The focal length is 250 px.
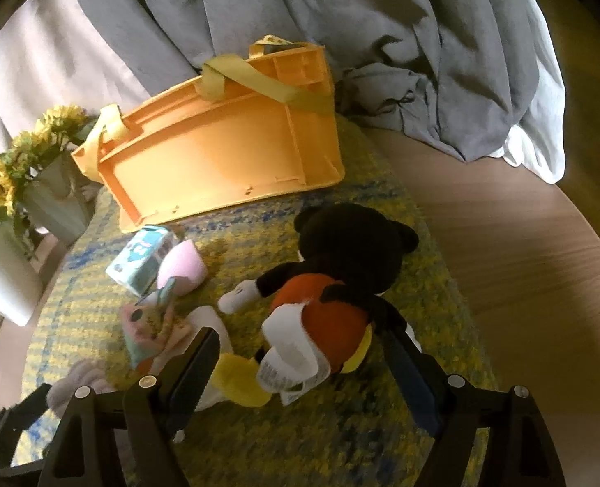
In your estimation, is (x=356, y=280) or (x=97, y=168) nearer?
(x=356, y=280)

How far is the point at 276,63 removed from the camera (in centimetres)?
15.3

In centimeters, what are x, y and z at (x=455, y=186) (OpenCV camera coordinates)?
(16.5, -6.4, 22.9)

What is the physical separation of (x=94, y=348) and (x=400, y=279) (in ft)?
0.90

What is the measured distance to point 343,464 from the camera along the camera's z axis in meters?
0.09

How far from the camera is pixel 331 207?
5.88 inches

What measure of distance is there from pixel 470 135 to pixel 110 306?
1.475 feet

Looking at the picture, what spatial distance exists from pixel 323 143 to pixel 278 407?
215 mm

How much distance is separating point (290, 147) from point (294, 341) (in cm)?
18.3

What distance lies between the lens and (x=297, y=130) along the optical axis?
204 mm

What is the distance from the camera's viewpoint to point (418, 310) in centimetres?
14.2

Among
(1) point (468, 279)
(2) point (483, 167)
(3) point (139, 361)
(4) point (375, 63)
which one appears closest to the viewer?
(3) point (139, 361)

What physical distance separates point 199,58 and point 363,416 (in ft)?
1.59

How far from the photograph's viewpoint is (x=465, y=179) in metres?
0.23

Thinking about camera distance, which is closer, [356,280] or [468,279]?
[356,280]

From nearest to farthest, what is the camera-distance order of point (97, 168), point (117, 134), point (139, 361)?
point (139, 361) → point (117, 134) → point (97, 168)

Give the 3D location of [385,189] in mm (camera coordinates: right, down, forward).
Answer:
(82, -53, 233)

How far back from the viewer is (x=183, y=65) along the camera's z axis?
0.31 meters

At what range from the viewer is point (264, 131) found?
0.21m

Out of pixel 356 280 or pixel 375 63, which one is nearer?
pixel 356 280

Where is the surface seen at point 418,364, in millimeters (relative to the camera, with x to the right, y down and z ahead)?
(41, 41, 74)

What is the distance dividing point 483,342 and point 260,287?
0.455ft

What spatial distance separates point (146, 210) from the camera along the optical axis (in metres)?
0.27
